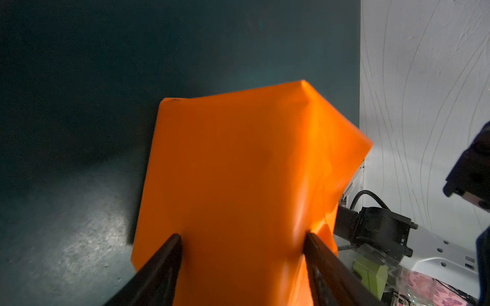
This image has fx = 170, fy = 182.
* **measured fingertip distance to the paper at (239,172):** 41mm
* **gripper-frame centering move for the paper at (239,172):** left 2mm and up 39mm
